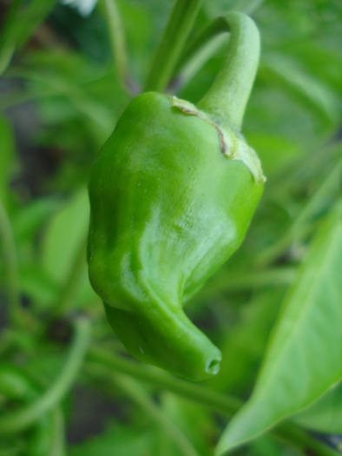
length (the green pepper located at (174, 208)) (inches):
3
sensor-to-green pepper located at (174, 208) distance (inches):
6
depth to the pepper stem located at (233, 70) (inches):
7
